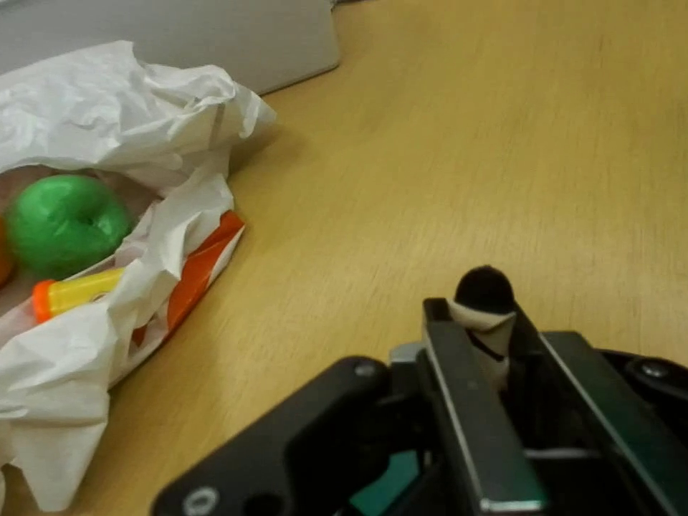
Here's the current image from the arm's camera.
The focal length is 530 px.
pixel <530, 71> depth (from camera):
483 mm
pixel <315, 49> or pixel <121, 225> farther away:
pixel <315, 49>
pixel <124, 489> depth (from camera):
294 mm
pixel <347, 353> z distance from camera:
316 mm
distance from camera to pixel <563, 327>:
289 mm
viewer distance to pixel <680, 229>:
315 mm
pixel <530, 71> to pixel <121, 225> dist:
380 mm
